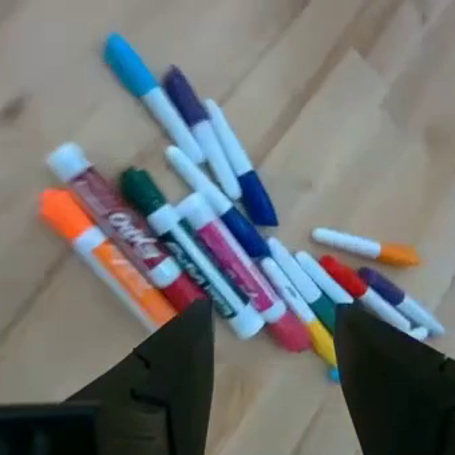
Query: How far is the orange marker located at (63, 213) from the end of the gripper fingers? Reply in plain English.
Result: About 6 in straight-line.
Query: Does the robot need to move its hand up or down, as its camera sees things, to point at the blue marker located at (122, 58)? Reply in plain English.
Result: Direction: up.
Query: Give the straight-line distance between the purple marker located at (375, 280) and the tool tip. Reply in plain English.
Result: It measures 8 in.
Query: how much further forward from the gripper tips to the blue marker located at (122, 58)
Reply in plain English.
Result: Around 6 in forward.
